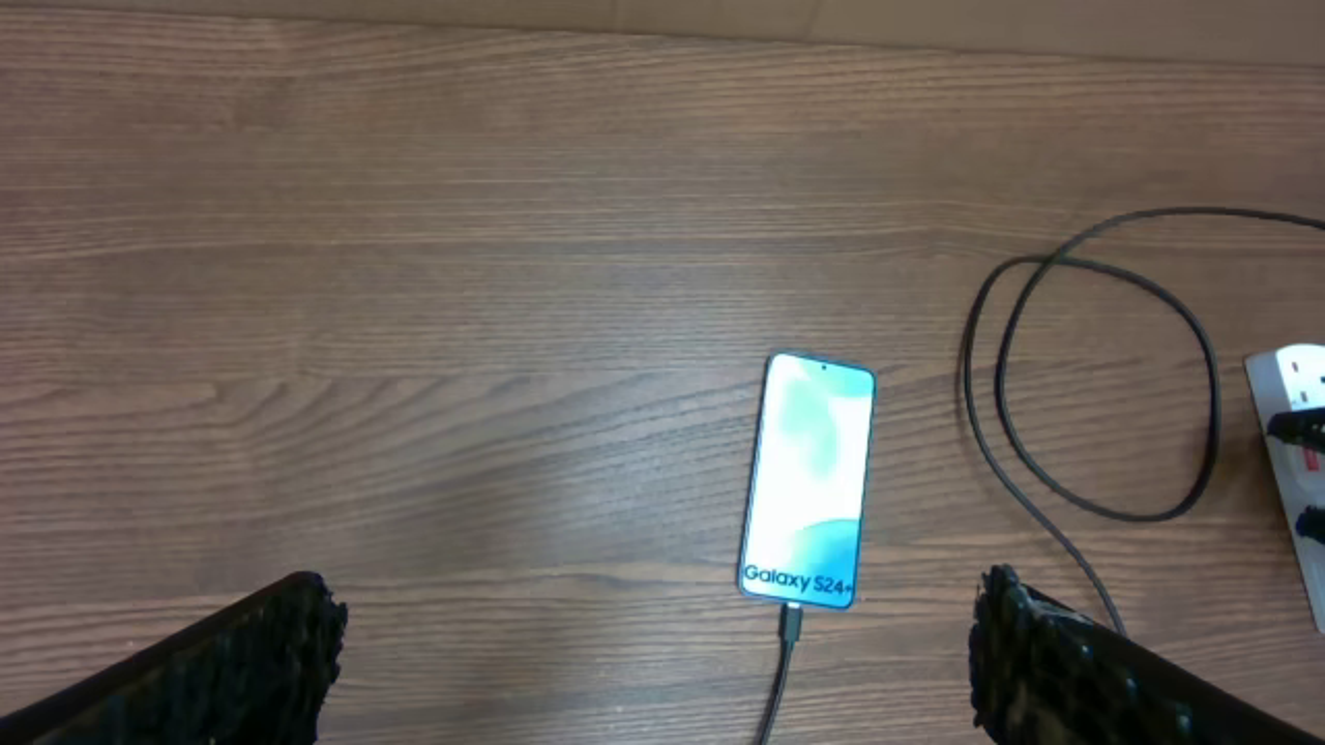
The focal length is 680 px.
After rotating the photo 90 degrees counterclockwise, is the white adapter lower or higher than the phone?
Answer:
Higher.
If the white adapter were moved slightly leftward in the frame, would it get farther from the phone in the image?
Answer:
No.
